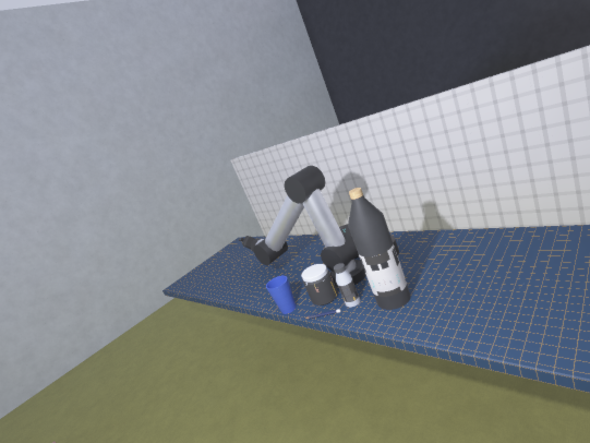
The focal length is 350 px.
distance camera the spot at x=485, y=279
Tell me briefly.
It's 844 mm away.
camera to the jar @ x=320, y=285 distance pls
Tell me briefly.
983 mm from the camera.
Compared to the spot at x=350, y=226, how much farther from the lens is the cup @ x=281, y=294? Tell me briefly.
Around 182 mm deeper.
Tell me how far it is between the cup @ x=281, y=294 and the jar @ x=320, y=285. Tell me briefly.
About 117 mm, straight-line.
